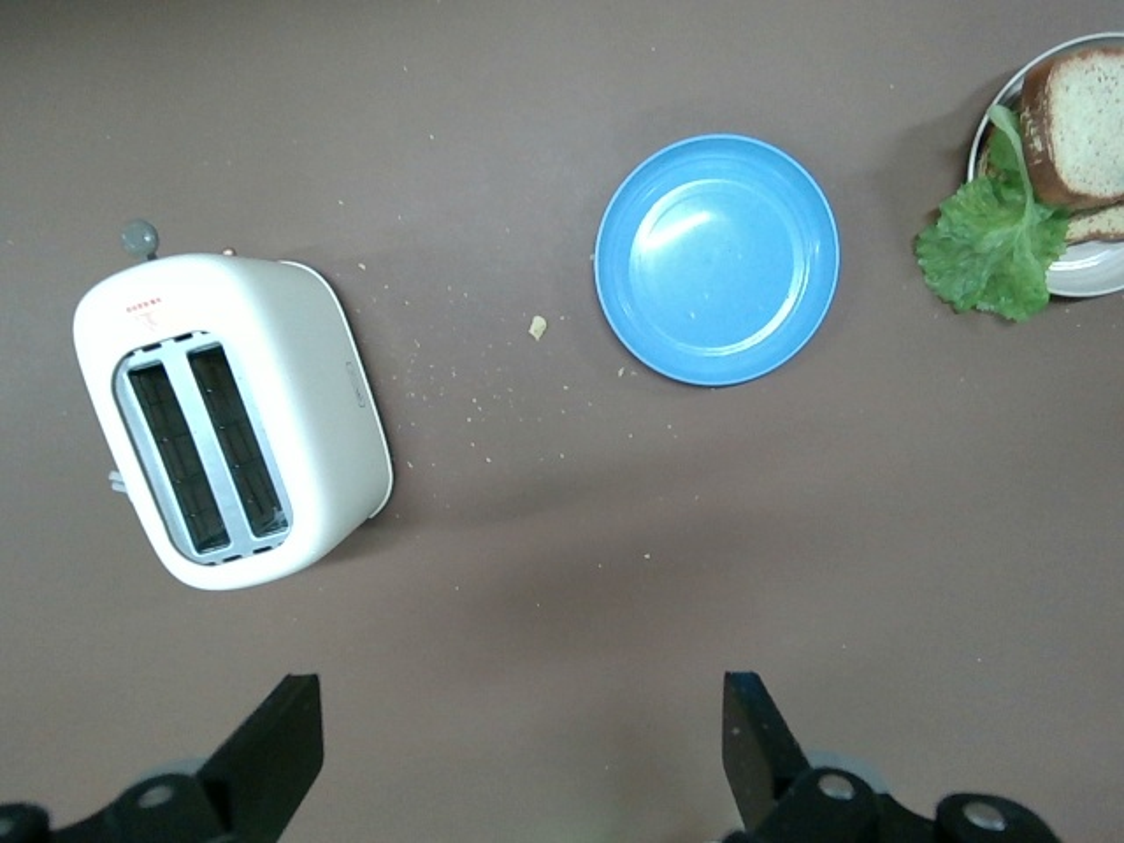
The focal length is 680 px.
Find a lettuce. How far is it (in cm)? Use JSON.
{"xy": [993, 241], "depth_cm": 52.6}
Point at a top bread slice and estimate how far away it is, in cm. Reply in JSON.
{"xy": [1072, 106], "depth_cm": 48.6}
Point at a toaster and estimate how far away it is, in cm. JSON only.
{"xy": [220, 360], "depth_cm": 46.1}
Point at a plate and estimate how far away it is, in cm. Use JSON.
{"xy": [715, 259], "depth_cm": 56.3}
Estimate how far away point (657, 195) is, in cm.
55.2
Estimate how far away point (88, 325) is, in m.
0.423
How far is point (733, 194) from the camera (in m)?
0.552
